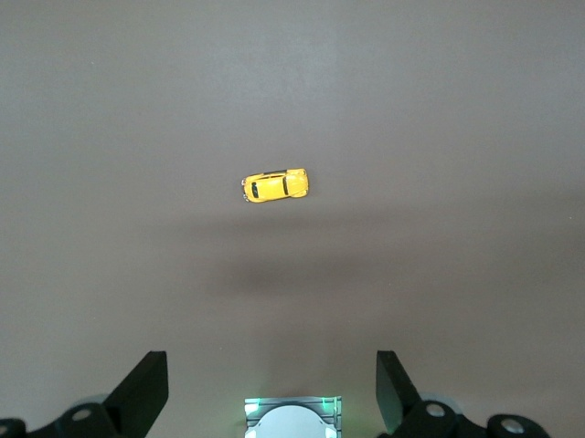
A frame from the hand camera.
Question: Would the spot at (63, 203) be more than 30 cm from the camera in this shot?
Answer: yes

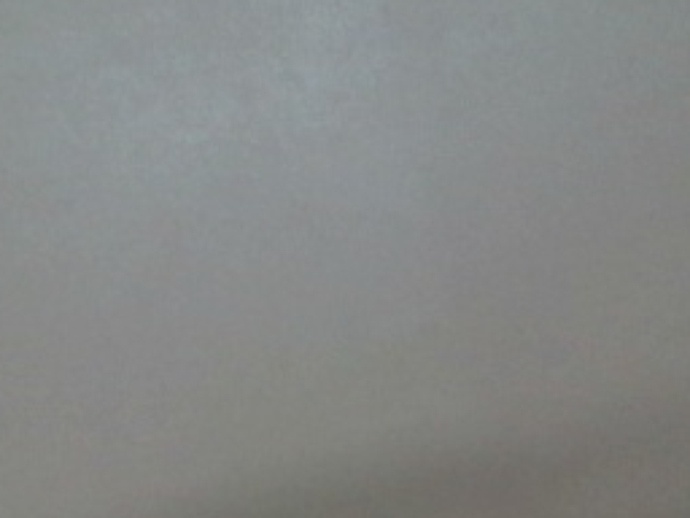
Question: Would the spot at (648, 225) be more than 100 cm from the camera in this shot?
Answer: no

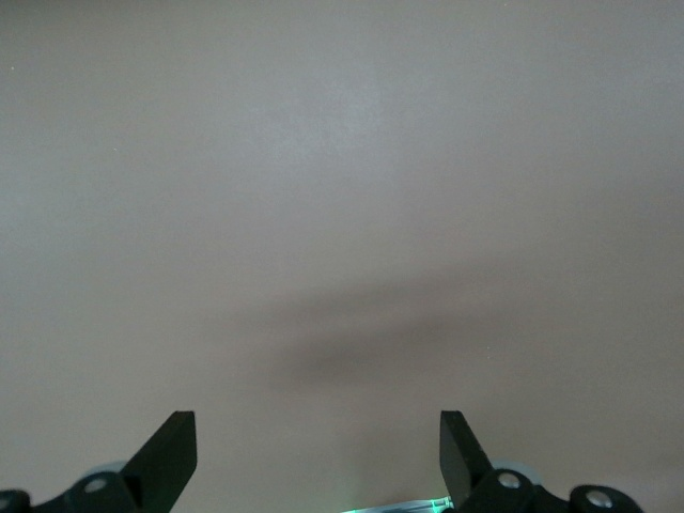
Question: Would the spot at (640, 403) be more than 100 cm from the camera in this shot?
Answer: no

